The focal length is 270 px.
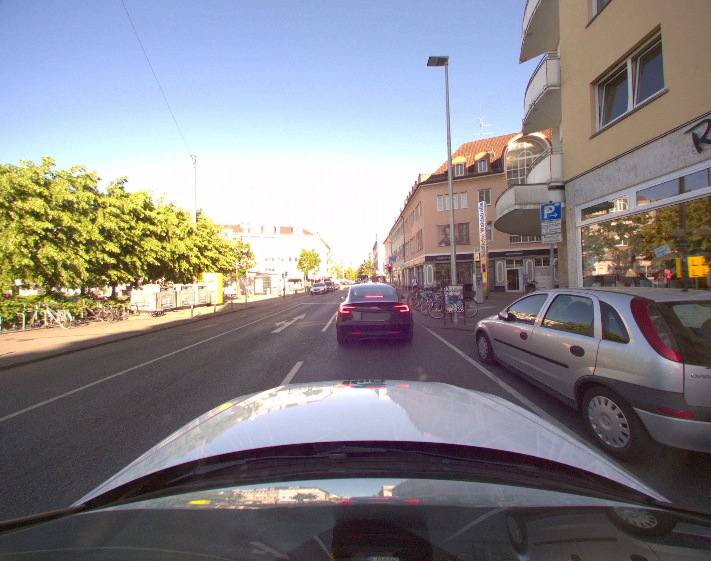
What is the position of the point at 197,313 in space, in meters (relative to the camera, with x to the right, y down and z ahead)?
(-9.13, 1.93, 14.93)

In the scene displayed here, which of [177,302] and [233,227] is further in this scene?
[233,227]

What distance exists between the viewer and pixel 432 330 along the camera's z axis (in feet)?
25.6

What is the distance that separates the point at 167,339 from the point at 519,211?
12191 mm

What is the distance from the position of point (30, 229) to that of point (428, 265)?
84.9 ft

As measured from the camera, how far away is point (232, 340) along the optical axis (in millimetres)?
7292

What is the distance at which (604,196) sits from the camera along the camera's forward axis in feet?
23.8

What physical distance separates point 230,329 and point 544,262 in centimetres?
2564

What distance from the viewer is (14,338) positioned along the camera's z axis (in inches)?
336

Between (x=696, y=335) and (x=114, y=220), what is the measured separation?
17856mm

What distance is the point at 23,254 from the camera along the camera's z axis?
9.63 metres

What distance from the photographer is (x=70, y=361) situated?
599 centimetres

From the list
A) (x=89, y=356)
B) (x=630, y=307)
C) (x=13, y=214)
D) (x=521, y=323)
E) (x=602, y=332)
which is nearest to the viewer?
(x=630, y=307)

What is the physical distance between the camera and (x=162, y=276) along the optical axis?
17.7 metres

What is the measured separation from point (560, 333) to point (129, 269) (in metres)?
18.4

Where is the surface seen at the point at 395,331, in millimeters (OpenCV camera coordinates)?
(779, 1125, 5822)

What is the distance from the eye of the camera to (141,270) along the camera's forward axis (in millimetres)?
15231

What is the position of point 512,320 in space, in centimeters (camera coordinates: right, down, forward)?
(223, 60, 388)

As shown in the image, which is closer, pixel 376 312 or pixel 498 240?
pixel 376 312

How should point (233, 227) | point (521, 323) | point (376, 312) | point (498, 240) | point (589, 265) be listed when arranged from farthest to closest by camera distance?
point (233, 227) → point (498, 240) → point (589, 265) → point (376, 312) → point (521, 323)

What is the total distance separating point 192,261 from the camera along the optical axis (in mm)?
17198

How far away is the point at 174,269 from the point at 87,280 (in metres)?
5.53

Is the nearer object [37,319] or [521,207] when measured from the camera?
[521,207]
